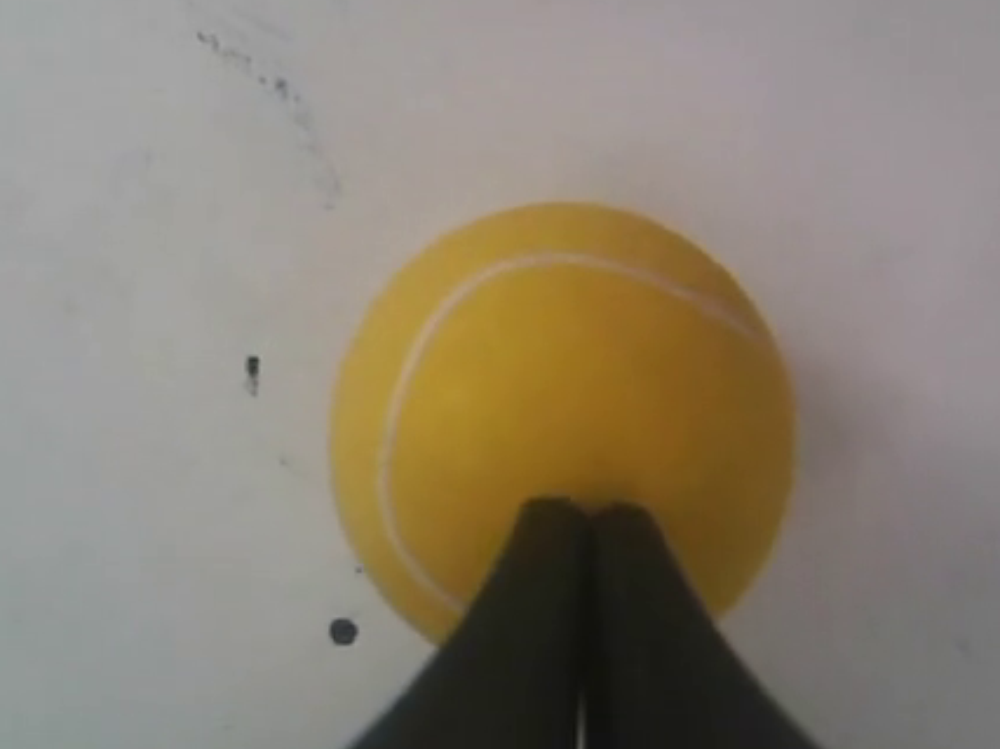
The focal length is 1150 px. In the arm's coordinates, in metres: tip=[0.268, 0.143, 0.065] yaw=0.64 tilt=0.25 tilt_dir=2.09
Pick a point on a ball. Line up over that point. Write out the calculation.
Ball: pixel (555, 386)
Going straight down, the gripper lands at: (563, 454)
Error right in the image ~ -0.003 m
Error up in the image ~ 0.020 m
Image right, in the arm's axes = (cos(yaw), sin(yaw)) = (cos(0.64), sin(0.64)) = (0.802, 0.597)
Image up, in the arm's axes = (-sin(yaw), cos(yaw)) = (-0.597, 0.802)
Move = error right * image right + error up * image up = -0.003 * (0.802, 0.597) + 0.020 * (-0.597, 0.802) = (-0.014, 0.014) m
Target = tip + move = (0.268, 0.143) + (-0.014, 0.014) = (0.254, 0.157) m
Length of the move = sqrt((-0.014)**2 + 0.014**2) = 0.01980 m
Lined up already (within 0.02 m)? 0.01980 < 0.02, so yes
